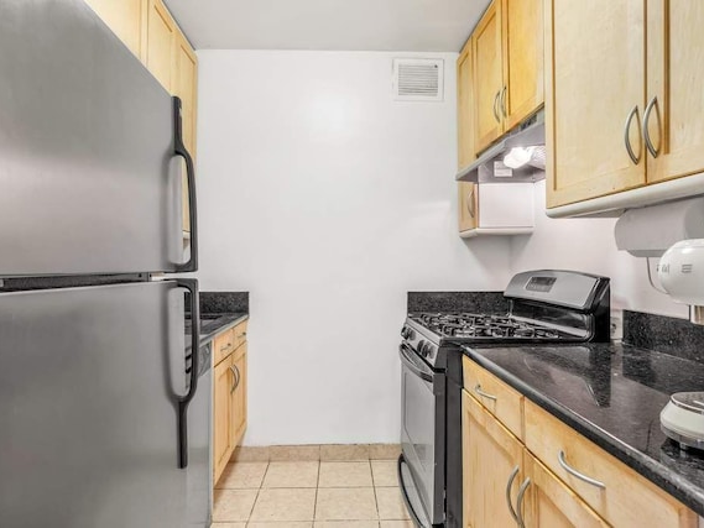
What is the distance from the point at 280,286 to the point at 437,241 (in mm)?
1039

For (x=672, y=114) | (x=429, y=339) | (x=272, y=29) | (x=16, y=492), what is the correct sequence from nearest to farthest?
(x=16, y=492) → (x=672, y=114) → (x=429, y=339) → (x=272, y=29)

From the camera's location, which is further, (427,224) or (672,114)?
(427,224)

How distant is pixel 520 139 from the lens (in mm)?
1704

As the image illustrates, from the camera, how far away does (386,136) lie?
2.88m

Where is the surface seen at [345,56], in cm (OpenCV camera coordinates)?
(-4, -131, 286)

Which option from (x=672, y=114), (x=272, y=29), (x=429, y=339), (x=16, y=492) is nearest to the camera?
(x=16, y=492)

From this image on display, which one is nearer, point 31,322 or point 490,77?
point 31,322

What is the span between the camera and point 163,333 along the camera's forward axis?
110cm

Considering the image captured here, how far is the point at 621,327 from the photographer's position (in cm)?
181

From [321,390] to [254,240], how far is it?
3.39 feet

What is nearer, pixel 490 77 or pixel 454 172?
pixel 490 77

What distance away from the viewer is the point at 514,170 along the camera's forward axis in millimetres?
2228

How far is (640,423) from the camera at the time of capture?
89 centimetres

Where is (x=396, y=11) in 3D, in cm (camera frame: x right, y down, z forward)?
(24, -135, 242)

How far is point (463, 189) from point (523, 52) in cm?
94

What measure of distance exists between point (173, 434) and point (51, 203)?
29.1 inches

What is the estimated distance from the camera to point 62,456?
26.6 inches

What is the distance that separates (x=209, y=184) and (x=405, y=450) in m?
1.95

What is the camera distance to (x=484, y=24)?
2380mm

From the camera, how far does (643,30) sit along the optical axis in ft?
3.57

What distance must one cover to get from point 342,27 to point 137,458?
95.3 inches

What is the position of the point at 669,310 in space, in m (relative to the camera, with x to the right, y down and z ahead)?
(1.10, 0.16, 1.58)
